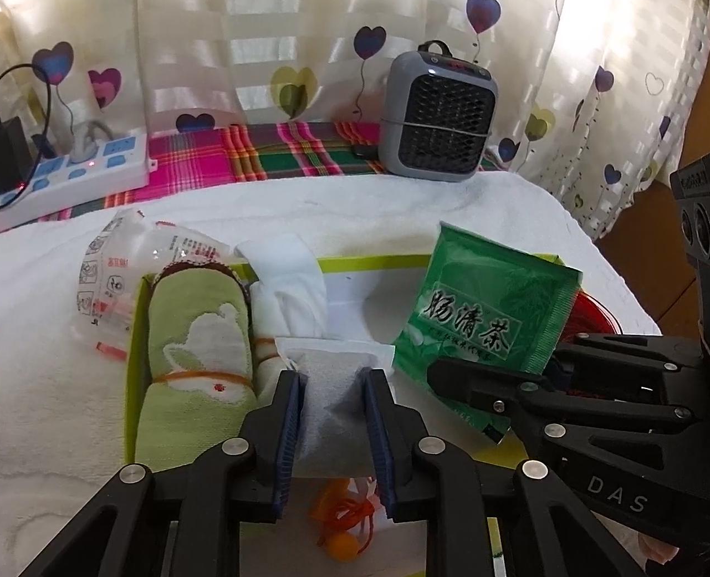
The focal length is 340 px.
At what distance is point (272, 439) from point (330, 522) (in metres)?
0.058

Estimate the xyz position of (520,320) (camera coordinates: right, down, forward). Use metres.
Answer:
(0.068, 0.013, 0.129)

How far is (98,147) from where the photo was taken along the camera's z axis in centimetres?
25.1

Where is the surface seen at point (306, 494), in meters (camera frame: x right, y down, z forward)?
(-0.019, 0.087, 0.124)

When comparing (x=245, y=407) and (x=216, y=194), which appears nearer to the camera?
(x=245, y=407)

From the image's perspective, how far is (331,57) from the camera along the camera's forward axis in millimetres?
323

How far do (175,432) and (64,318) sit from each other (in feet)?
0.407

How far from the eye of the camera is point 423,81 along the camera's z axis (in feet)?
0.856

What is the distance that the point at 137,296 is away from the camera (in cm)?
13.2

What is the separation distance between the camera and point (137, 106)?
28.2 cm

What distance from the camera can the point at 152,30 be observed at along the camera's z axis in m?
0.214

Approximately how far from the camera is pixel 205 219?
23.2 cm

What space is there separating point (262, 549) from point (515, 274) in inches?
6.05

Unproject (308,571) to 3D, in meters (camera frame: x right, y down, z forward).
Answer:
(-0.016, 0.116, 0.103)

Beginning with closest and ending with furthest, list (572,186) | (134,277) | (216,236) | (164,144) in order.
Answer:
(134,277)
(216,236)
(164,144)
(572,186)

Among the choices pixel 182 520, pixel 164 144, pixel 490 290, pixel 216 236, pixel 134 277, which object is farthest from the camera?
pixel 164 144

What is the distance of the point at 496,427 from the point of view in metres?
0.129

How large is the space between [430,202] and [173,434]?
283 millimetres

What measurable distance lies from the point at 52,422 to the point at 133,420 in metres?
0.071

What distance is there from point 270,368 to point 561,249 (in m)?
0.313

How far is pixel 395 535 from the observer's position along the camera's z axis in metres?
0.120

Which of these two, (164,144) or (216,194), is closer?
(216,194)

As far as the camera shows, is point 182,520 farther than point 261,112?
No
